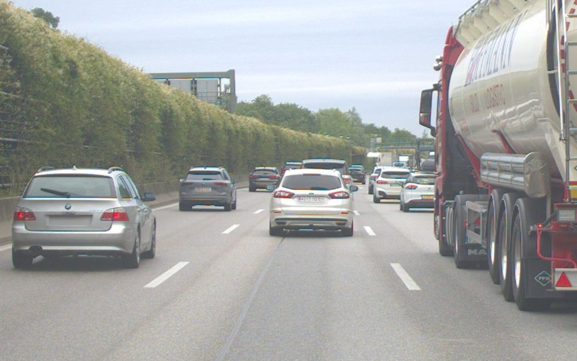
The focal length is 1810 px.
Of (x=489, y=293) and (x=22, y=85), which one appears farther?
(x=22, y=85)

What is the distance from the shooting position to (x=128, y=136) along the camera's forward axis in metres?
57.4

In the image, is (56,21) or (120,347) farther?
(56,21)

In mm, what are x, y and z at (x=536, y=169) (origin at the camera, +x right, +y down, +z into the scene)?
(2566, -111, 18671)

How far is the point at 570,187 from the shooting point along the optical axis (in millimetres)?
17283

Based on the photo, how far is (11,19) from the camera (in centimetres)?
3944

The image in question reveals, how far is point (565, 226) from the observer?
56.9 feet

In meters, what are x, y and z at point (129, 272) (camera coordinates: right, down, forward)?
(-2.18, 1.26, 24.84)

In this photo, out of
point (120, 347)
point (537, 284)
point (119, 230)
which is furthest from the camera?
point (119, 230)

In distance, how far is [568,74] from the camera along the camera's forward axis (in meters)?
16.1

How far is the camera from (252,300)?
19741 millimetres

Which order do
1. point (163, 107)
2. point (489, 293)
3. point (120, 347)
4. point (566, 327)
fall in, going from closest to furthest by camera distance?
point (120, 347) → point (566, 327) → point (489, 293) → point (163, 107)

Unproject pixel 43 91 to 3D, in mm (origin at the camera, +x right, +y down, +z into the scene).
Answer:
(-5748, -2084, 42673)

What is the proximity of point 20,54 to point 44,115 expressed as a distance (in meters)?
3.32

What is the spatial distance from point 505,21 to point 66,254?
261 inches

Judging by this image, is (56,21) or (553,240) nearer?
(553,240)

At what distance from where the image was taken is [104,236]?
2424 centimetres

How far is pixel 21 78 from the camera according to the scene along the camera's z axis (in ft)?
129

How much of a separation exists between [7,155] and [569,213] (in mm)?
22513

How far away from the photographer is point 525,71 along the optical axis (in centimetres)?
1957

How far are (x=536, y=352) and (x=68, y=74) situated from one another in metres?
30.6

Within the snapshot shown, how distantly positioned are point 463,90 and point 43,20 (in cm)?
1562

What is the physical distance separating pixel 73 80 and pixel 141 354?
1201 inches
